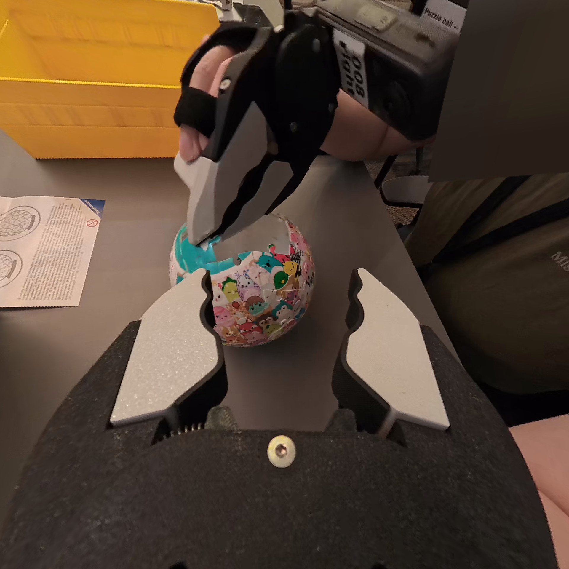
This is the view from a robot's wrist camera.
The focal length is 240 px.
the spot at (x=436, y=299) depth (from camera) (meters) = 0.377
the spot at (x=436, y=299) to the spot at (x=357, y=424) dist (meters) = 0.376
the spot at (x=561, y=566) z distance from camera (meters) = 0.173
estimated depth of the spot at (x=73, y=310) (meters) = 0.257
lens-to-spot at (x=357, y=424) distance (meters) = 0.071
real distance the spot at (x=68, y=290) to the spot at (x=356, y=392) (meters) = 0.326
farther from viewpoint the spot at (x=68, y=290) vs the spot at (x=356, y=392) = spot at (x=68, y=290)
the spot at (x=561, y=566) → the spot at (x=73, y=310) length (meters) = 0.470
